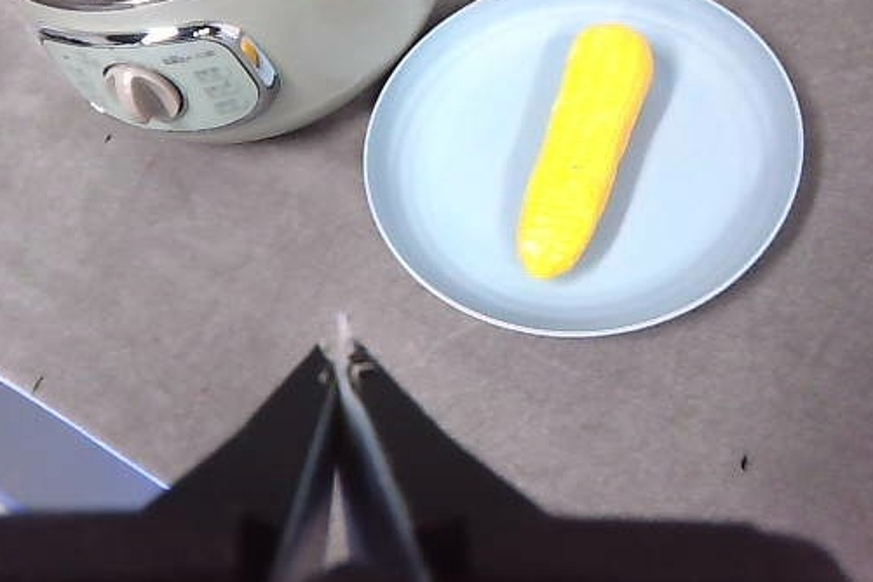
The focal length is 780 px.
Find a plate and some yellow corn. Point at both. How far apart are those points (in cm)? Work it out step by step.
Plate: pixel (711, 169), depth ≈ 36.7 cm
Yellow corn: pixel (607, 81), depth ≈ 36.5 cm
Difference across the image ≈ 6.4 cm
Depth difference = 36.7 − 36.5 = 0.2 cm
Total distance = √(difference across the image² + depth difference²) = √(6.4² + 0.2²) = 6.4 cm
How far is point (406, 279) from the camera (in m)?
0.392
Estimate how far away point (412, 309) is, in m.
0.384
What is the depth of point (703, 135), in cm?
37.7
